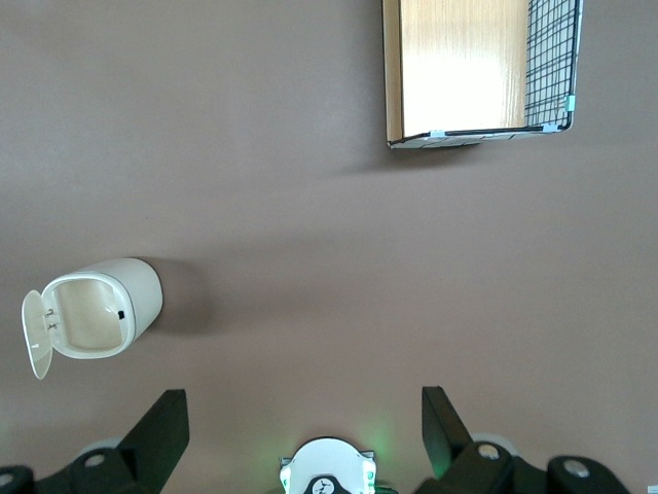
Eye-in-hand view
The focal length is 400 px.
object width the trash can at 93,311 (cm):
13.5
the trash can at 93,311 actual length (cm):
20.5
